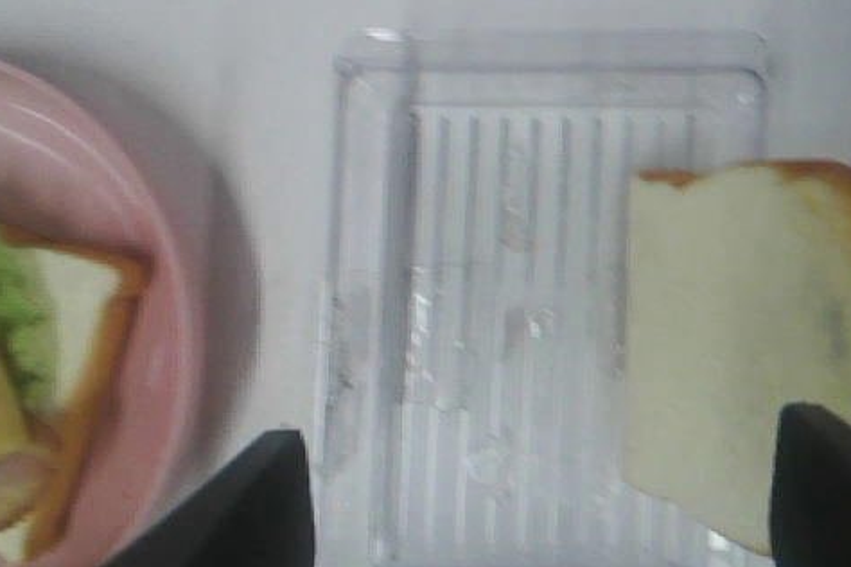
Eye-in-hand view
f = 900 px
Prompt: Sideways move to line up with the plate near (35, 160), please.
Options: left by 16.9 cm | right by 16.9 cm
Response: left by 16.9 cm

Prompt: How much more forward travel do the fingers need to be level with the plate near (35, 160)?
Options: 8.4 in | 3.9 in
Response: 8.4 in

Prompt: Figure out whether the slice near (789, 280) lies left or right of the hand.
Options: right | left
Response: right

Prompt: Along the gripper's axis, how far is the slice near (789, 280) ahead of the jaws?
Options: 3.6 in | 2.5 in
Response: 3.6 in

